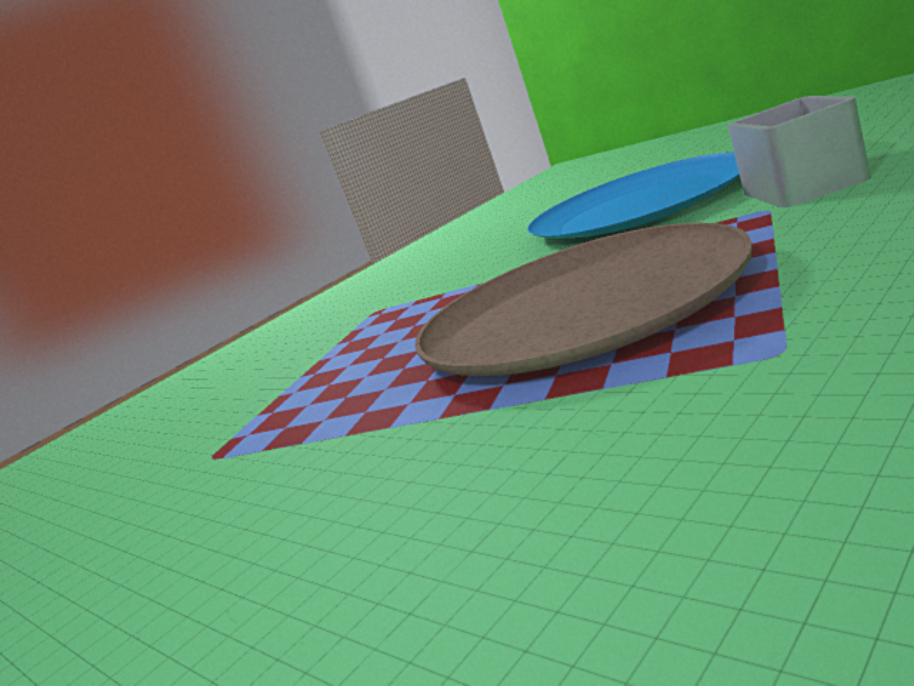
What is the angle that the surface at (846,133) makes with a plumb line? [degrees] 0 deg
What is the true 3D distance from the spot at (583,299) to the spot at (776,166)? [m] 0.185 meters
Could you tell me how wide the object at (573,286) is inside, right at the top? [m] 0.221 meters
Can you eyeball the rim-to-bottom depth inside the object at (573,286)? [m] 0.014 meters
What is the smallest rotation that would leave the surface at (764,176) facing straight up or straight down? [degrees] 90 deg
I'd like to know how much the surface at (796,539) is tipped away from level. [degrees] 0 deg
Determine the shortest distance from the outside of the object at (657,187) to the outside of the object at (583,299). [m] 0.052 meters
